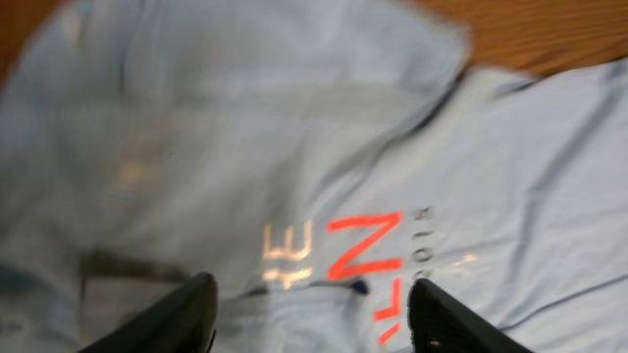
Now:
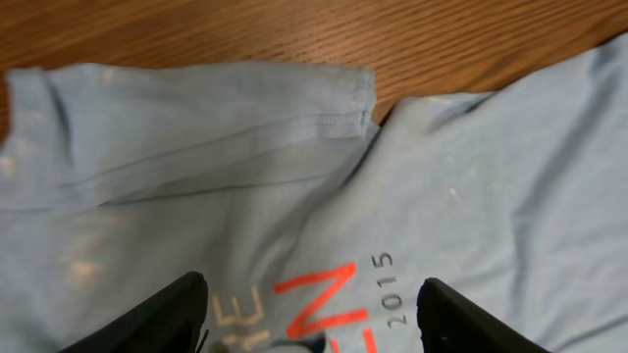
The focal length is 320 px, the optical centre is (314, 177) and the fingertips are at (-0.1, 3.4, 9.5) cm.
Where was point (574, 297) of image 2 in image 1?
[552, 271]
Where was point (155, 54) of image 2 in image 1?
out of view
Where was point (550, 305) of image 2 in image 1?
[536, 275]
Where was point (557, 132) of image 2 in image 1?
[571, 128]
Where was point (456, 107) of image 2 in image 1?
[511, 84]
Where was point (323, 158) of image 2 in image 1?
[402, 102]
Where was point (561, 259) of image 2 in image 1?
[552, 236]
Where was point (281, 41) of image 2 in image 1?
out of view
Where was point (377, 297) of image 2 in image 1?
[412, 249]
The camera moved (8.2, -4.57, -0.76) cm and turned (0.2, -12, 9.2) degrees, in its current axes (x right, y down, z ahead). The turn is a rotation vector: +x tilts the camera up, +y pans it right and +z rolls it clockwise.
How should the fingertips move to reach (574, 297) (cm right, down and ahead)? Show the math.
Match in image 1: (552, 271)
Lens distortion: small
Without the rotation = (552, 271) rotated by (-0.2, 12, -9.2) degrees = (694, 239)
Parallax in x = 694 − 574 = 120 px
Pixels from centre = 694 − 314 = 380 px
Depth = (focal length × move right − pixels from centre × move ahead) / parallax = (320 × 8.2 − 380 × (-0.76)) / 120 = (2624 − (-288.8)) / 120 = 2912.8 / 120 = 24.3 cm
Right of the camera ≈ 20.0 cm
Down from the camera ≈ 9.2 cm
Offset = (right, down, depth) − fingertips = (20.0, 9.2, 24.3) − (-0.1, 3.4, 9.5) = (20.1, 5.8, 14.8) cm
Between the fingers? no
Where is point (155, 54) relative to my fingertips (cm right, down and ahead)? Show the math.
Match in image 1: out of view, so can't triangulate
Depth ≈ 17.7 cm
Right of the camera = (x − centre x) × depth / focal length = (155 − 314) × 17.7 / 320 = -8.8 cm
Down from the camera = (y − centre y) × depth / focal length = (54 − 177) × 17.7 / 320 = -6.8 cm
Offset = (right, down, depth) − fingertips = (-8.8, -6.8, 17.7) − (-0.1, 3.4, 9.5) = (-8.7, -10.2, 8.2) cm
Between the fingers? no
